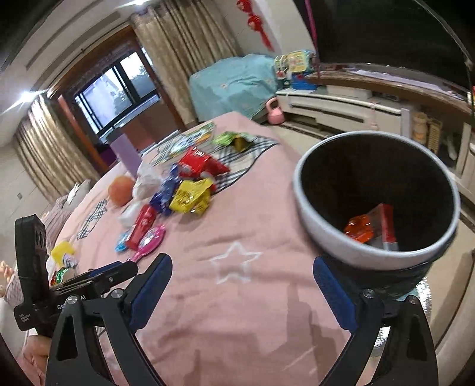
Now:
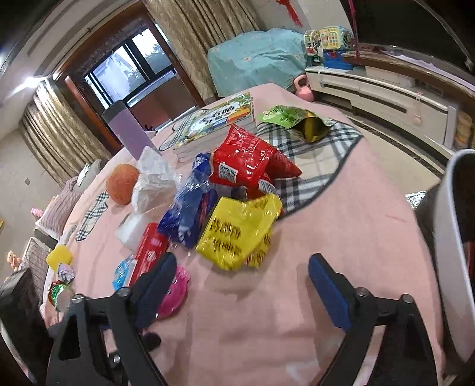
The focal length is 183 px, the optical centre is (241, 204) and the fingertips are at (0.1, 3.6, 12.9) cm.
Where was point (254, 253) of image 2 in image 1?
[197, 205]
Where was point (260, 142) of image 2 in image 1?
[203, 153]
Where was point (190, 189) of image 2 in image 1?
[168, 180]
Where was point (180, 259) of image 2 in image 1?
[161, 222]
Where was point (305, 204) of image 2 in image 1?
[229, 185]
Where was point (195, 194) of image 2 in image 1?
[171, 182]
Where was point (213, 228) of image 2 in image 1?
[178, 194]
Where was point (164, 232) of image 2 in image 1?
[153, 206]
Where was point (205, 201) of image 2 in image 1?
[176, 186]
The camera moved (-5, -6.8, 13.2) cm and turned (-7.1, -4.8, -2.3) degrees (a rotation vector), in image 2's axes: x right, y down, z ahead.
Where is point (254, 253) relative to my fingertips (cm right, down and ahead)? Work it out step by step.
In image 1: (197, 205)
Lens distortion: small
Without the rotation = (197, 205) rotated by (7.1, 4.8, 2.3) degrees = (213, 181)
Disparity in y = 181 - 253 = -72 px
Pixels from centre = 181 - 204 = -23 px
Depth = (focal length · move down - pixels from centre · move ahead) / disparity = (183 · (-6.8) - (-23) · 13.2) / (-72) = (-1244.4 - (-303.6)) / (-72) = -940.8 / (-72) = 13.1 cm
Right of the camera = (x - centre x) · depth / focal length = (254 - 241) · 13.1 / 183 = 0.9 cm
Down from the camera = (y - centre y) · depth / focal length = (253 - 204) · 13.1 / 183 = 3.5 cm
From the fingertips = (right, down, depth) - fingertips = (0.9, 3.5, 13.1) - (0.1, 3.6, 12.9) = (0.8, -0.1, 0.2) cm
If I closed now, would that point be between the fingertips? yes
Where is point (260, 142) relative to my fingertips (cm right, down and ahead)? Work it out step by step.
In image 1: (203, 153)
Lens distortion: too large to triangulate
Depth ≈ 14.6 cm
Right of the camera ≈ 1.6 cm
Down from the camera ≈ -5.2 cm
From the fingertips = (right, down, depth) - fingertips = (1.6, -5.2, 14.6) - (0.1, 3.6, 12.9) = (1.5, -8.8, 1.7) cm
If I closed now, would that point be between the fingertips? no
